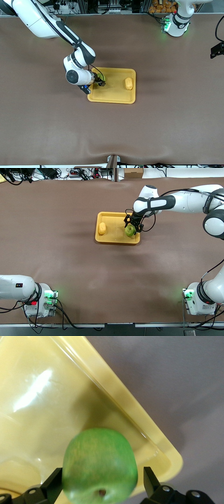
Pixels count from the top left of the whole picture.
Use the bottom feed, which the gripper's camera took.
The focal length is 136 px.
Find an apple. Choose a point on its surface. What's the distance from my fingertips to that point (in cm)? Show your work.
Where the fingertips would meet: at (103, 469), depth ≈ 16.4 cm
Apple: at (99, 465), depth ≈ 11.6 cm
Ahead = object depth - fingertip depth = 11.6 - 16.4 = -4.8 cm
Right of the fingertips ≈ 0.0 cm
Down from the fingertips ≈ -2.1 cm
Distance = sqrt(ahead^2 + right^2 + down^2) = sqrt((-4.8)^2 + 0.0^2 + (-2.1)^2) = 5.2 cm
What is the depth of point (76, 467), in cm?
11.7
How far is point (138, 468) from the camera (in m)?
0.214
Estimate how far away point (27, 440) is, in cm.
17.4
